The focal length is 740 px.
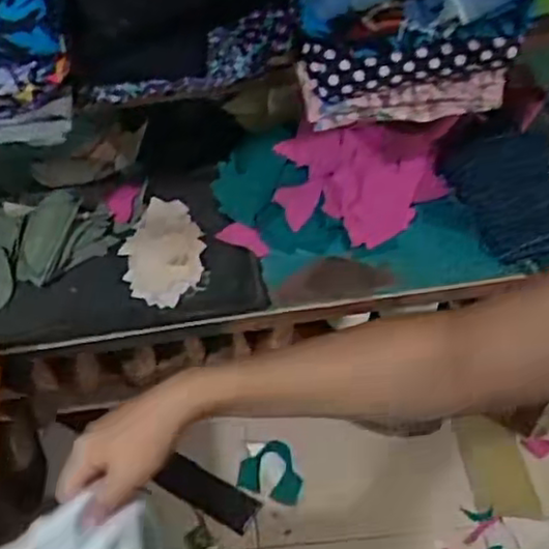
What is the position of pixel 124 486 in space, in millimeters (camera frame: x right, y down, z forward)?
(-103, 145, 503)

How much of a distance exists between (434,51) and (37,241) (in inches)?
20.77

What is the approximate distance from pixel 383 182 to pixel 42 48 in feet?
1.651

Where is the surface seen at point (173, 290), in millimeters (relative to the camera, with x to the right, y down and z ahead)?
(-121, 19, 881)

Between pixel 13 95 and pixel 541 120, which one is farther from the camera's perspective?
pixel 541 120

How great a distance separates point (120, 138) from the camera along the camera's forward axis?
105.8 centimetres

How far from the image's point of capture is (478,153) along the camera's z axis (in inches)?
39.19

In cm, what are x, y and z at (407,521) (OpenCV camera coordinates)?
(24.3, 45.3, 137.0)

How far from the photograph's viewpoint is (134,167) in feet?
3.490

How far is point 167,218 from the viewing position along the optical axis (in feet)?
3.175

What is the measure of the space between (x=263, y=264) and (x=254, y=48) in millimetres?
305

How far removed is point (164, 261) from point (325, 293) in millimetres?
204

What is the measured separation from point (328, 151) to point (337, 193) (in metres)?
0.060

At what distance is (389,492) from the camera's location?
1.392m

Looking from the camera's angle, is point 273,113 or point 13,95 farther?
point 273,113

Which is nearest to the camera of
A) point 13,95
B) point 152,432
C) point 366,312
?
point 152,432

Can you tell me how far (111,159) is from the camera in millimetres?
1060

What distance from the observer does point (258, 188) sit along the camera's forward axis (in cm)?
99.5

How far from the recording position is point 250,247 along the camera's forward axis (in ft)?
3.110

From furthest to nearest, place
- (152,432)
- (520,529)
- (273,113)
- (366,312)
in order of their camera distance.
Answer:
1. (520,529)
2. (273,113)
3. (366,312)
4. (152,432)

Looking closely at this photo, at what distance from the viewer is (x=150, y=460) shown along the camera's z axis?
0.497 m

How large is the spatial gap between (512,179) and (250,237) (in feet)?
1.163

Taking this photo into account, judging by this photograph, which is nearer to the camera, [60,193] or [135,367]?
[60,193]
